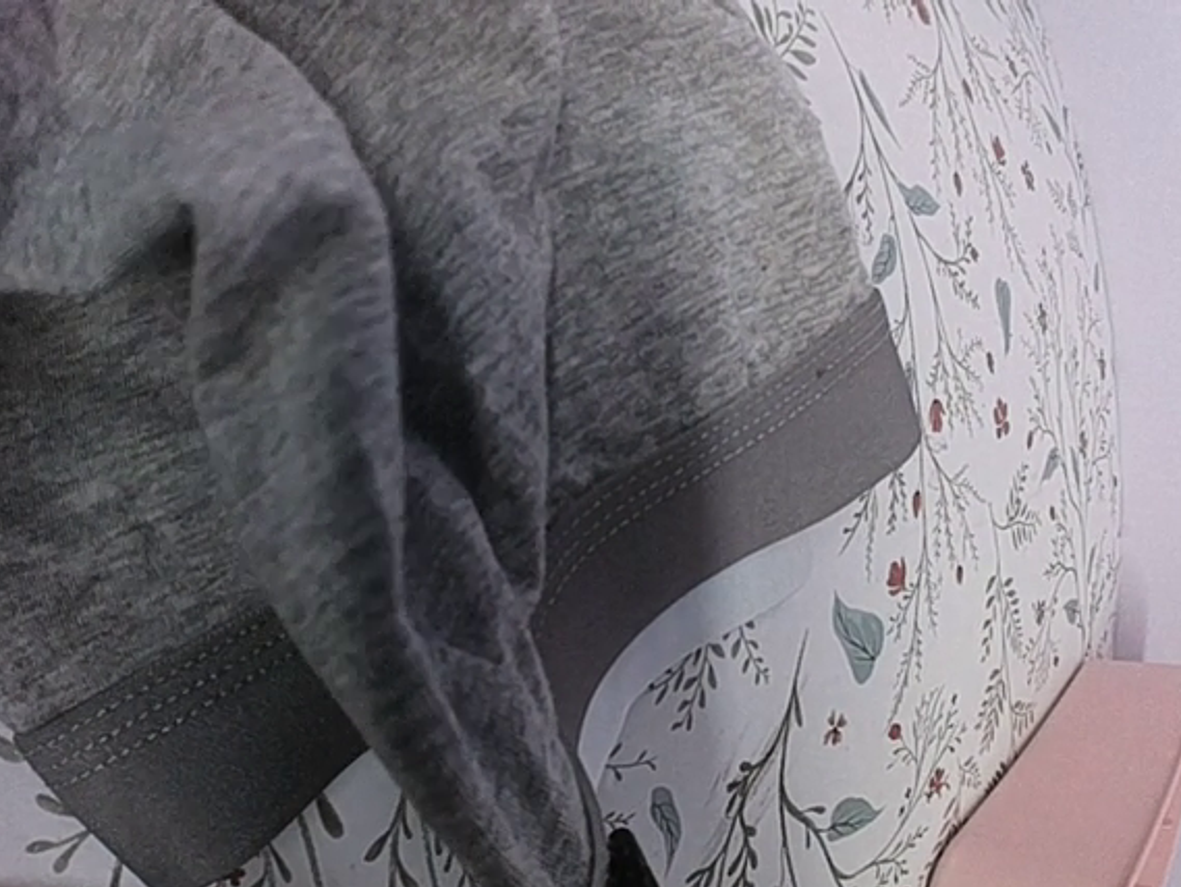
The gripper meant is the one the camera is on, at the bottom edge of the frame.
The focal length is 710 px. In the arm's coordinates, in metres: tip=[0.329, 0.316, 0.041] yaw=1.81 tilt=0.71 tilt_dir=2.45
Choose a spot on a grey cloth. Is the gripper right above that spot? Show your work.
Grey cloth: at (206, 254)
Spot straight below the gripper: (474, 779)
Gap right in the picture ≈ -0.045 m
Gap up in the picture ≈ 0.082 m
Picture right, in the arm's axes = (cos(yaw), sin(yaw)) = (cos(1.81), sin(1.81)) = (-0.237, 0.972)
Picture up, in the arm's axes = (-sin(yaw), cos(yaw)) = (-0.972, -0.237)
Move = gap right · picture right + gap up · picture up = -0.045 · (-0.237, 0.972) + 0.082 · (-0.972, -0.237) = (-0.069, -0.063) m
Goal = tip + move = (0.329, 0.316) + (-0.069, -0.063) = (0.260, 0.253) m
Length of the move = √((-0.069)² + (-0.063)²) = 0.093 m
Lined up (within 0.02 m)? 0.093 ≥ 0.02, so no
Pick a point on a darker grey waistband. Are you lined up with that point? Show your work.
Darker grey waistband: at (202, 753)
Spot straight below the gripper: (474, 779)
Gap right in the picture ≈ -0.048 m
Gap up in the picture ≈ 0.016 m
Picture right, in the arm's axes = (cos(yaw), sin(yaw)) = (cos(1.81), sin(1.81)) = (-0.237, 0.972)
Picture up, in the arm's axes = (-sin(yaw), cos(yaw)) = (-0.972, -0.237)
Move = gap right · picture right + gap up · picture up = -0.048 · (-0.237, 0.972) + 0.016 · (-0.972, -0.237) = (-0.004, -0.050) m
Goal = tip + move = (0.329, 0.316) + (-0.004, -0.050) = (0.325, 0.266) m
Length of the move = √((-0.004)² + (-0.050)²) = 0.050 m
Lined up (within 0.02 m)? 0.050 ≥ 0.02, so no
